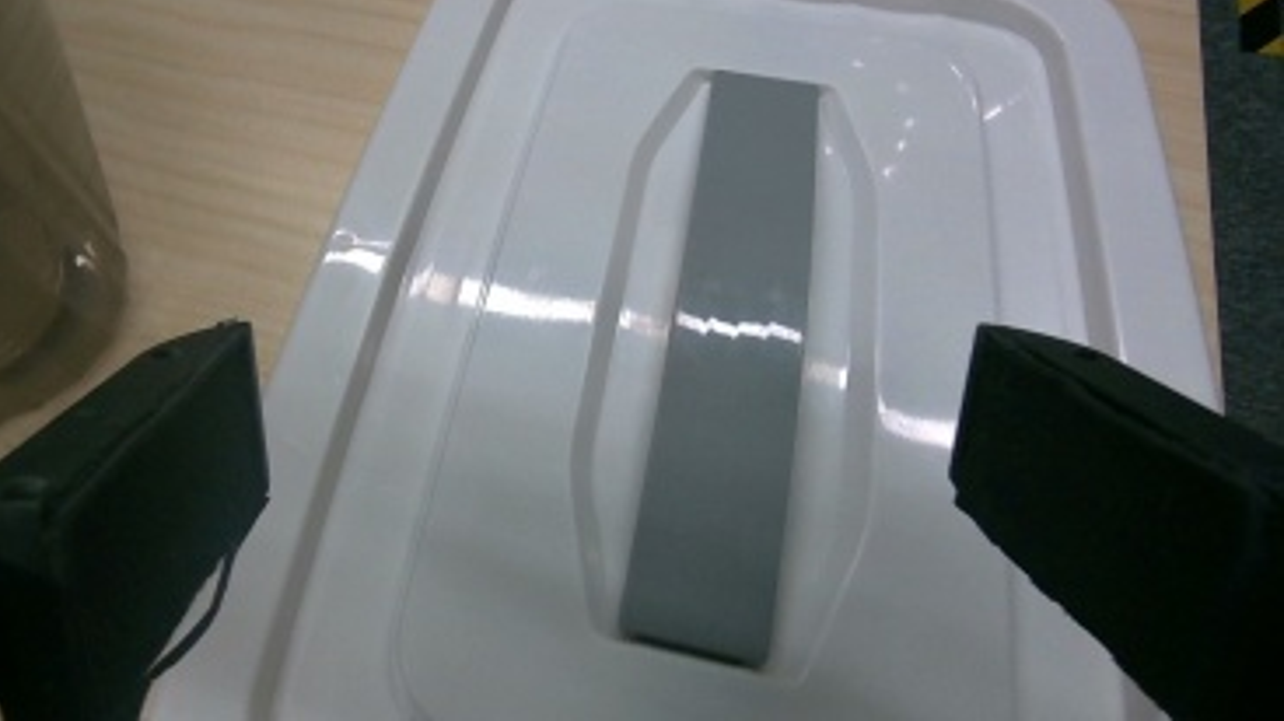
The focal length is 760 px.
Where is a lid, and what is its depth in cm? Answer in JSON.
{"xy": [921, 145], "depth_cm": 17.3}
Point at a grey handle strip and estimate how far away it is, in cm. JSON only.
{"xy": [729, 390], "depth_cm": 14.2}
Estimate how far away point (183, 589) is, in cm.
7.2
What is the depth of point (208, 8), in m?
0.216
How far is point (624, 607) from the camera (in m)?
0.126
